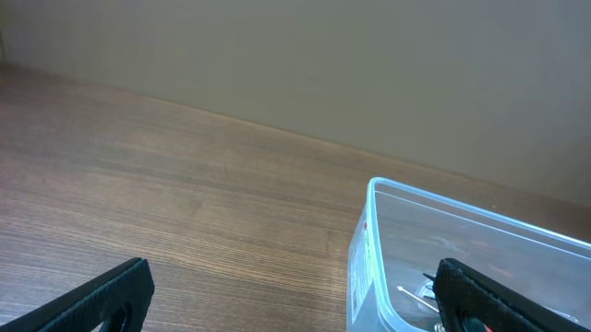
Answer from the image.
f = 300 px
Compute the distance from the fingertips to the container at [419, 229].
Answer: ~11.7 inches
